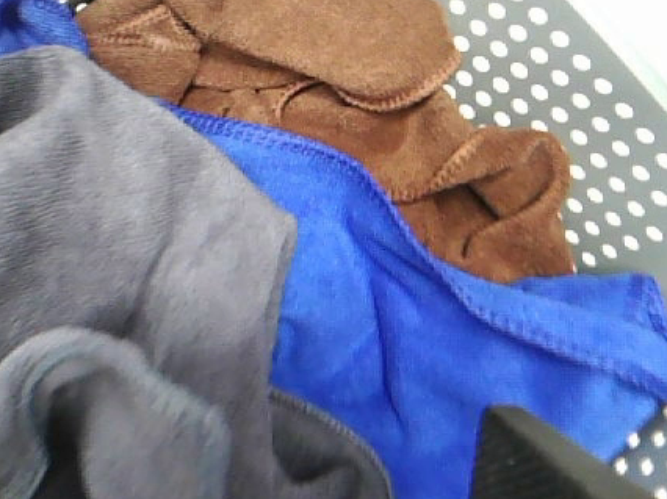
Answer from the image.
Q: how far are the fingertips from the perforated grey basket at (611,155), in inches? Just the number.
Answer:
8.1
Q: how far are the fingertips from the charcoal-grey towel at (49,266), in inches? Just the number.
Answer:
4.3
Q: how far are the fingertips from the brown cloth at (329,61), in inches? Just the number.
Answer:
7.4
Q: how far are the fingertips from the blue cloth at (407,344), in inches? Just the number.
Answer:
6.4
